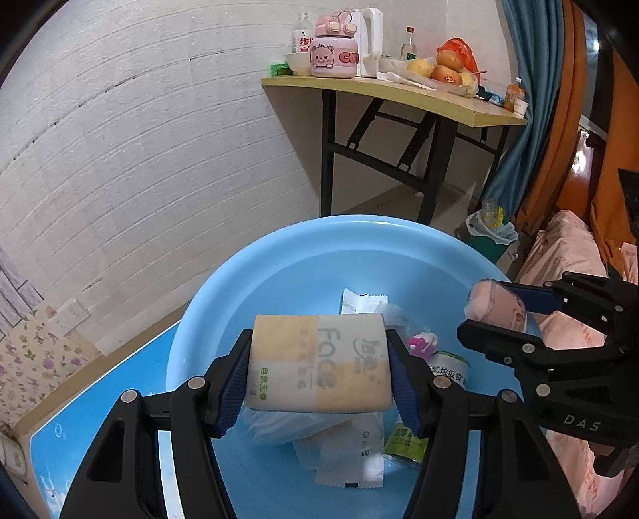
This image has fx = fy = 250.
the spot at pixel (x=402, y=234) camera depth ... 0.21m
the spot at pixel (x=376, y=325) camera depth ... 0.11m
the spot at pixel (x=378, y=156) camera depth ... 1.06m
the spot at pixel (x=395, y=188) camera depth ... 1.34m
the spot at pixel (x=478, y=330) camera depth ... 0.11m
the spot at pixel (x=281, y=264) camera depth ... 0.20m
